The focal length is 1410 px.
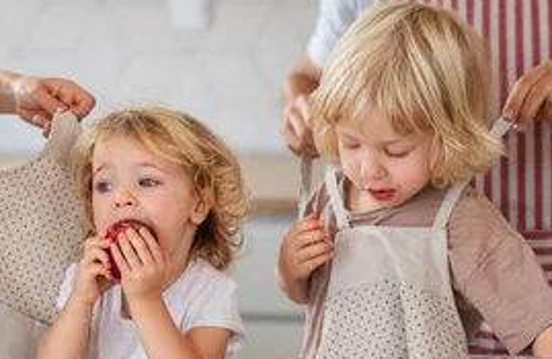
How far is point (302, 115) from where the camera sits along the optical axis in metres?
1.89

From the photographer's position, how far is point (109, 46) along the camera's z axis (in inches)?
137

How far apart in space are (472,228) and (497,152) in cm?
10

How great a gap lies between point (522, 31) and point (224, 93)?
4.91 ft

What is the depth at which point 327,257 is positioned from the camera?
172cm

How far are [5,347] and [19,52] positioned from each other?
192 cm

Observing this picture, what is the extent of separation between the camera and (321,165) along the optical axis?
10.0 ft

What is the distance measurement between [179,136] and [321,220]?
24 centimetres

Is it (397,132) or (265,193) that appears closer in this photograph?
(397,132)

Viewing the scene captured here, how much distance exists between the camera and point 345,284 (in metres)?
1.76

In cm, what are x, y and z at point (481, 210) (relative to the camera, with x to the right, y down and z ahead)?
(26, 4, 177)

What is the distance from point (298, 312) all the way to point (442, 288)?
3.95ft

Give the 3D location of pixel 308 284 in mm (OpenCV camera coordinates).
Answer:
(42, 135, 1821)

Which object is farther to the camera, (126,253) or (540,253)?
(540,253)

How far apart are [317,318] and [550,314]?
0.31 meters

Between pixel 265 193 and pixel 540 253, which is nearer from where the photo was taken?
pixel 540 253

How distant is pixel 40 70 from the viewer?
138 inches

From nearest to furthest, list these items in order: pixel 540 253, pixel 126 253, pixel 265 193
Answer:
pixel 126 253, pixel 540 253, pixel 265 193

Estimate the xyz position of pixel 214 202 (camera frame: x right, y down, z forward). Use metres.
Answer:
(-0.08, 0.03, 1.73)

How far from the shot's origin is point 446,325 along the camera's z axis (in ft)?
5.65

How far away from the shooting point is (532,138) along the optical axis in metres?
2.02

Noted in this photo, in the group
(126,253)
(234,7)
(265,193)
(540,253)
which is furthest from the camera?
(234,7)

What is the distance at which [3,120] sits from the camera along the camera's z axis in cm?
353
